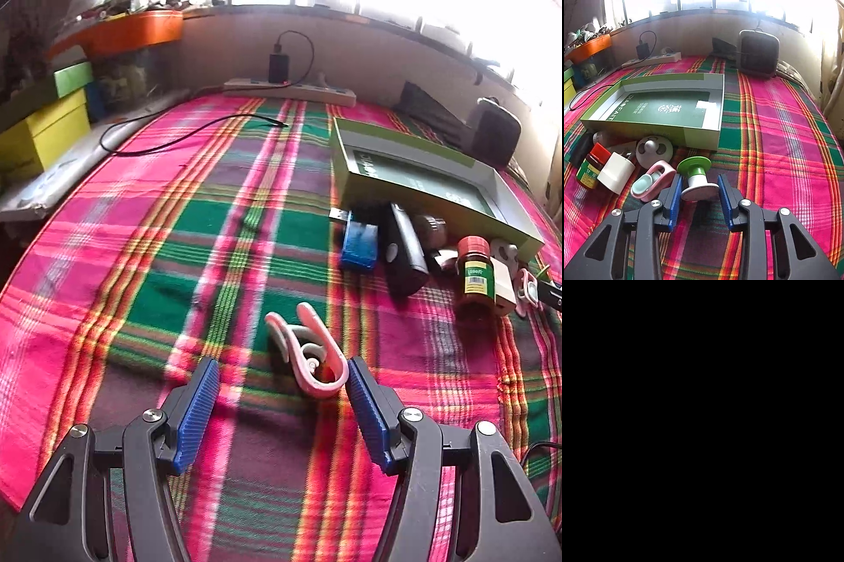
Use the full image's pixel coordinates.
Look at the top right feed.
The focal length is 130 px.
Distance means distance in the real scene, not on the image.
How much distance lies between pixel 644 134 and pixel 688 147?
0.195ft

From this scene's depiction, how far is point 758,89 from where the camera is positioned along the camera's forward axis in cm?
26.7

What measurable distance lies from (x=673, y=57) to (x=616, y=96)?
26.6 cm

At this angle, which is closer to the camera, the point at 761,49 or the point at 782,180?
the point at 782,180

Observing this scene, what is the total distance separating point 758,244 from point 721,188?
0.057m

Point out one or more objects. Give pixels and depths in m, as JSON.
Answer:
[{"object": "red-capped bottle", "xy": [592, 166], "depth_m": 0.109}, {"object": "pink-teal clip", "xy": [652, 181], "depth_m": 0.112}, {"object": "green open box", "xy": [661, 110], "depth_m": 0.212}, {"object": "power strip", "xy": [654, 59], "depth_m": 0.411}, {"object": "white charger", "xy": [615, 174], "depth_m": 0.115}, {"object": "green-and-white spool", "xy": [698, 179], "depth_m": 0.107}]

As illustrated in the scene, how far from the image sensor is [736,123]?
0.628 ft

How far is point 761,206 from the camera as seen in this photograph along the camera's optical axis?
0.370 feet

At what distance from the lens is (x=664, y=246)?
0.088 m

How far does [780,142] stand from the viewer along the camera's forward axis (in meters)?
0.167

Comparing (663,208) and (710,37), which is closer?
(663,208)

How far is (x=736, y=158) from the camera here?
152 mm

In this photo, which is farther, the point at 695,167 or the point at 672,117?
the point at 672,117

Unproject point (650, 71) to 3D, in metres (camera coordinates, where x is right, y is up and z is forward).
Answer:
(-0.173, 0.230, 0.370)

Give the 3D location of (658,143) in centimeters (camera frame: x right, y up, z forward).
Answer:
(-5.0, -0.4, 14.1)

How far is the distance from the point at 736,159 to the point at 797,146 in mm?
102

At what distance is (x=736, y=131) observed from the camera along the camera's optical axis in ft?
0.592

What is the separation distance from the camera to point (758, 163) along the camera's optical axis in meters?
0.146
